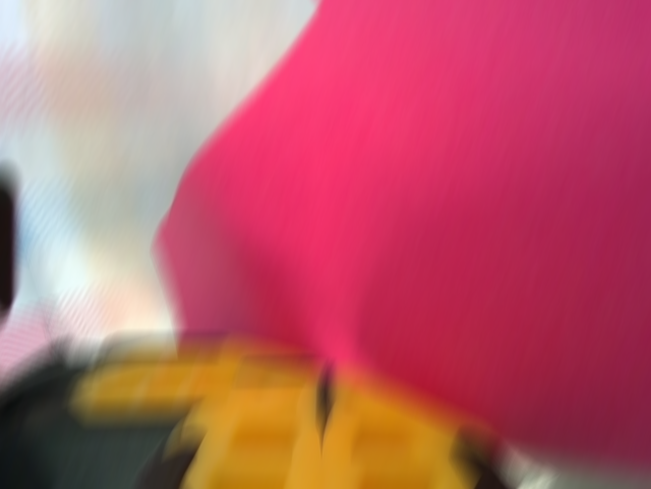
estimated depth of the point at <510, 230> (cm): 6.7
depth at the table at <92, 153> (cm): 22.0
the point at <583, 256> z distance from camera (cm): 6.0
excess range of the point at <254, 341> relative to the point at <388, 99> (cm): 6.4
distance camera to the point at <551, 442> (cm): 7.2
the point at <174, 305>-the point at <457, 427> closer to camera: point at <457, 427>
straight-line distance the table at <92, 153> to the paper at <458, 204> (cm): 21.6
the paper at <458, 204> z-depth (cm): 7.2
